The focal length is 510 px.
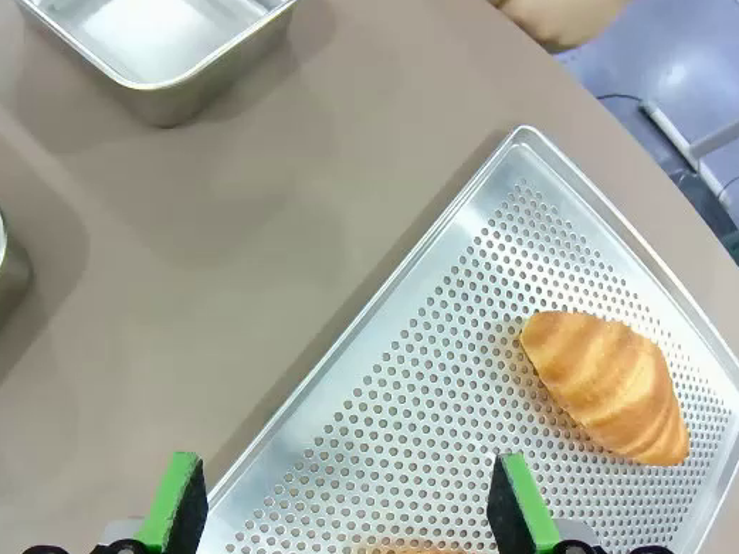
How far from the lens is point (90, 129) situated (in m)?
0.259

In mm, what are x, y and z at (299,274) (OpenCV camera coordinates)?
(-37, -2, 271)

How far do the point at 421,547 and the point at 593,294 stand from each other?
0.188 metres

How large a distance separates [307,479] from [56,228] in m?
0.192

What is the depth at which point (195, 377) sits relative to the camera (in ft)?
0.814

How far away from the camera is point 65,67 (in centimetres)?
26.2

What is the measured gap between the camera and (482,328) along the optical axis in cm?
28.8

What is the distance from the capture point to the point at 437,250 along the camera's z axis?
0.289 m

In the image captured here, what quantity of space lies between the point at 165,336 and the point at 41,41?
21.5cm

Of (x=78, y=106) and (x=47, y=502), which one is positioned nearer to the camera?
(x=47, y=502)

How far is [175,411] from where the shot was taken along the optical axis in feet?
0.795

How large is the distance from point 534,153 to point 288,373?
208 millimetres

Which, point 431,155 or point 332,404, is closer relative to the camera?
point 332,404

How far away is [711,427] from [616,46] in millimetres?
1697

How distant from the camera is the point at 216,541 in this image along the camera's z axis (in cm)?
23.2

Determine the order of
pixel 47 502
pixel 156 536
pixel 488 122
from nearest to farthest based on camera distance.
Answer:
pixel 156 536 → pixel 47 502 → pixel 488 122

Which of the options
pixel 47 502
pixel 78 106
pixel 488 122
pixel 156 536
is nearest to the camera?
pixel 156 536

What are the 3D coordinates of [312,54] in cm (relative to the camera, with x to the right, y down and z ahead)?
(-3.4, -13.9, 29.9)

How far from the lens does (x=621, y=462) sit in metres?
0.294

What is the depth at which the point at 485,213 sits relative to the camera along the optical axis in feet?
0.990

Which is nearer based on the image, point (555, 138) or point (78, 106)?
point (78, 106)

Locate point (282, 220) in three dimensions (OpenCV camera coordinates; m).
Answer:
(-0.047, -0.031, 0.275)

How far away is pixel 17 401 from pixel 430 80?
0.310 metres
